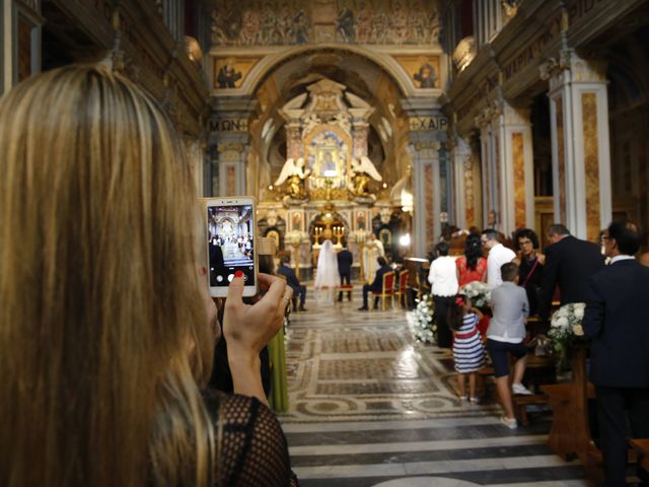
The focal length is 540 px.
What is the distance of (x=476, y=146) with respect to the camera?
1750 cm

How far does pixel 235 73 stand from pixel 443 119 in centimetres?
746

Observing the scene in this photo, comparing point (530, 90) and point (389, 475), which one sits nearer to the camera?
point (389, 475)

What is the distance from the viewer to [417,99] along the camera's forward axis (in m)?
19.0

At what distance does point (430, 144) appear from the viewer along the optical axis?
19016 millimetres

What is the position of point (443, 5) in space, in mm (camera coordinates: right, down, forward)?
(4136, -8255, 18828)

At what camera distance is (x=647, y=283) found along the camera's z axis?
3213 mm

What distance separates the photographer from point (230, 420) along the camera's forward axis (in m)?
0.80

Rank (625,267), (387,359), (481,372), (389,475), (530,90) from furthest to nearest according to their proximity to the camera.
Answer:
1. (530,90)
2. (387,359)
3. (481,372)
4. (389,475)
5. (625,267)

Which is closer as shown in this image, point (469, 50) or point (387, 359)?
point (387, 359)

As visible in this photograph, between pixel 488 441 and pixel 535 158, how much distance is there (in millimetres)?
15682

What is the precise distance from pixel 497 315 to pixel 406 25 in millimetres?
16624

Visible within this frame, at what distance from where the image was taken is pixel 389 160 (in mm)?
28516

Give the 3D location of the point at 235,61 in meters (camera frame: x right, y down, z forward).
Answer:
(-3.10, -6.37, 18.97)

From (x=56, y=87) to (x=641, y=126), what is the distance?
15.9 m

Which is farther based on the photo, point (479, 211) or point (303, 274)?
point (303, 274)

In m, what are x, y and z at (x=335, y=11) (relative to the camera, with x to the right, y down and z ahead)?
(0.37, -8.16, 19.09)

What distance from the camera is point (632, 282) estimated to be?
323cm

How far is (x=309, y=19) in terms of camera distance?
754 inches

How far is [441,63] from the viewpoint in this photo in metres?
19.0

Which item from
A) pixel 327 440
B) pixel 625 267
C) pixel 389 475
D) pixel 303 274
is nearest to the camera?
pixel 625 267

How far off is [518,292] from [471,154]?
13.7 meters

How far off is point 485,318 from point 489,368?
1.15 meters
